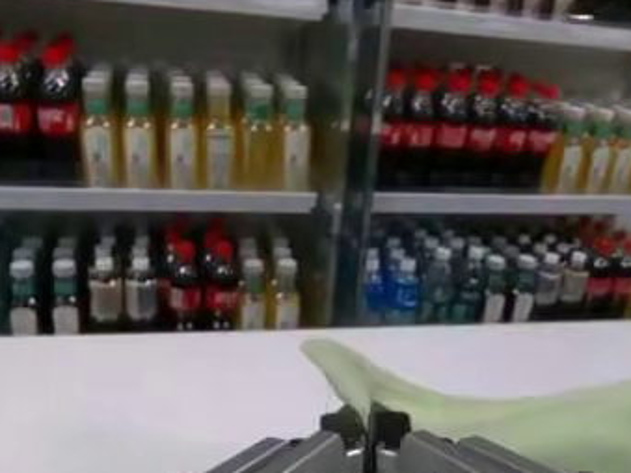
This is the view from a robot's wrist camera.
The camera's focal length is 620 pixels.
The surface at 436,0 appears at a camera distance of 123 cm.
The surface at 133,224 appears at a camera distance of 139 cm.
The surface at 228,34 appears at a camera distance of 140 cm.
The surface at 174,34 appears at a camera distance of 138 cm.
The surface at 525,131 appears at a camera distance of 132 cm.
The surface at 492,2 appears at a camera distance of 125 cm.
